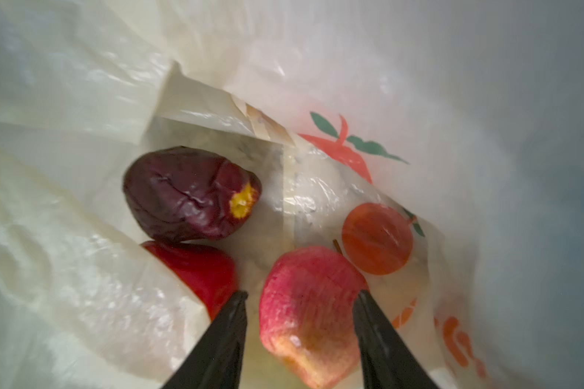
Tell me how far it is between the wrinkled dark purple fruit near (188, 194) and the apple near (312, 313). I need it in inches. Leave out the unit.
3.3
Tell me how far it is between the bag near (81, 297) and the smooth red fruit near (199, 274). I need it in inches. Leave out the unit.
2.0
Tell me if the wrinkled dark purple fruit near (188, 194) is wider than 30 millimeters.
yes
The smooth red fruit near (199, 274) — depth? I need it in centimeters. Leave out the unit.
13.9
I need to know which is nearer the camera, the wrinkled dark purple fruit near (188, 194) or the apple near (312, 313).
apple
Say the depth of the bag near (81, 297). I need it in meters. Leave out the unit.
0.107
